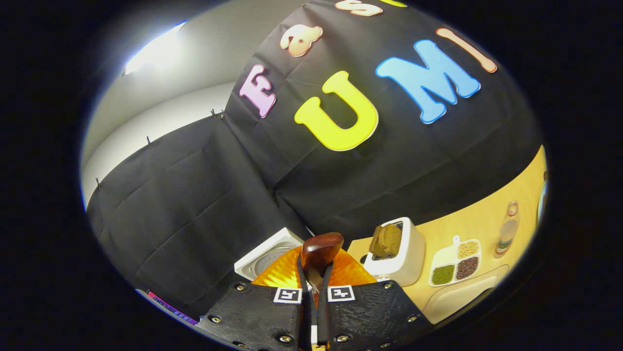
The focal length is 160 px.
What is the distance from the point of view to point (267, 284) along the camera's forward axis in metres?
0.07

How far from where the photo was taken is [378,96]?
0.46 metres

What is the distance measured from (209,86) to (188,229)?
8.634 feet

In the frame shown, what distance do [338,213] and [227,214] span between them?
737 mm

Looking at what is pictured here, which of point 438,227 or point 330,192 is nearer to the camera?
point 438,227

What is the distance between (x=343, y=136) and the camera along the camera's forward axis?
23.95 inches

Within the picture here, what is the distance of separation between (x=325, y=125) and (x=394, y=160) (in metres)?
0.32

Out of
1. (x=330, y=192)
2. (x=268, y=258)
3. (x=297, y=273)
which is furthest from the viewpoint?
(x=330, y=192)

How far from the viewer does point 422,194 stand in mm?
531

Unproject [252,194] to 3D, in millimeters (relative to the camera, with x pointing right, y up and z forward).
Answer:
(-353, -109, 873)

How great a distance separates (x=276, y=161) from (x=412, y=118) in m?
0.69

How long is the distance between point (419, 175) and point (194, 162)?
1369 mm

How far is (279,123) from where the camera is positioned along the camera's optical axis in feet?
2.44

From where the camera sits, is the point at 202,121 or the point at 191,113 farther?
the point at 191,113

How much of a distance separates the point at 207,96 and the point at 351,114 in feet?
8.63

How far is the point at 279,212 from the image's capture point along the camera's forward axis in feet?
2.83

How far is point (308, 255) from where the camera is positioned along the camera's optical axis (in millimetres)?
91

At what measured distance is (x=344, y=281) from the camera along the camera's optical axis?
3.09 inches

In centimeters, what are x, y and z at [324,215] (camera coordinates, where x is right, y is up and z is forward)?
(6.7, -23.2, 83.9)

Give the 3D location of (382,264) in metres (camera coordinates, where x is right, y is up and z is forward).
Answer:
(0.178, -0.250, 0.318)

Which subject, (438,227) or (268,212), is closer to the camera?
(438,227)

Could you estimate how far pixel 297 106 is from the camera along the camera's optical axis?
2.155ft

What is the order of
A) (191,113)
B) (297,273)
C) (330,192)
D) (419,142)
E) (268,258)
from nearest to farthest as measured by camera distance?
(297,273) → (268,258) → (419,142) → (330,192) → (191,113)
